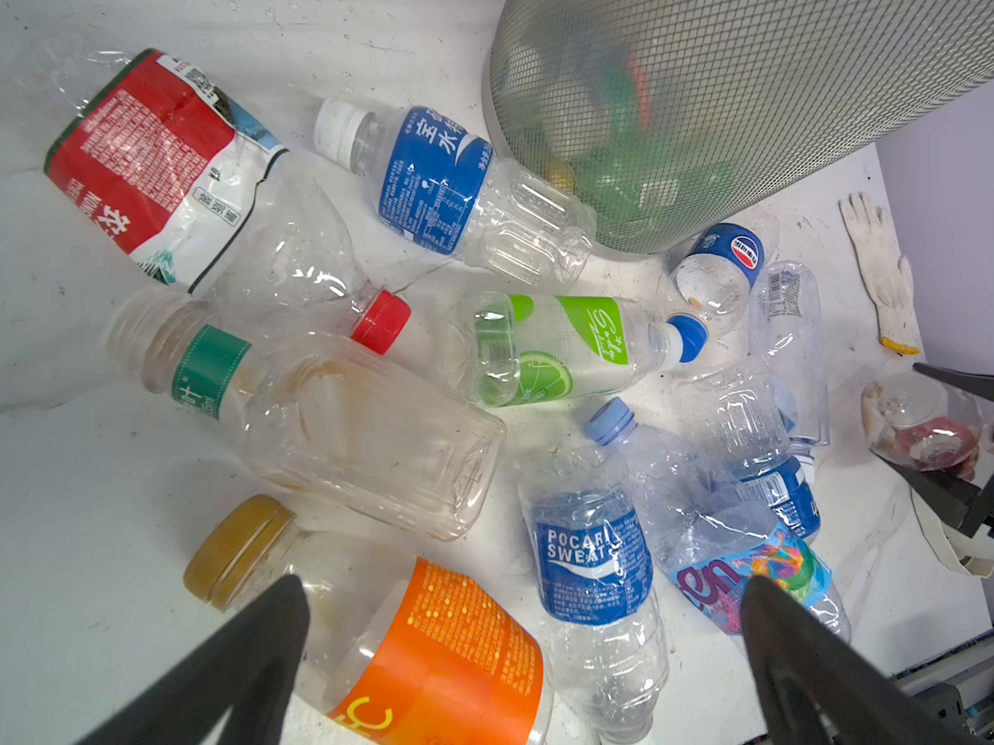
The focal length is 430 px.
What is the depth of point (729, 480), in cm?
27.8
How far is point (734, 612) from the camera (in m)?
0.269
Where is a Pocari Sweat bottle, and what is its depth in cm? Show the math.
Position in the image: (588, 539)
Endpoints: (544, 606), (651, 587)
Apparent size = sqrt((651 - 544)^2 + (606 - 587)^2) = 109 px
Real size: about 5.7 cm
Depth = focal length * real size / apparent size = 430 * 5.7 / 109 = 22.5 cm
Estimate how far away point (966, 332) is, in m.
0.607
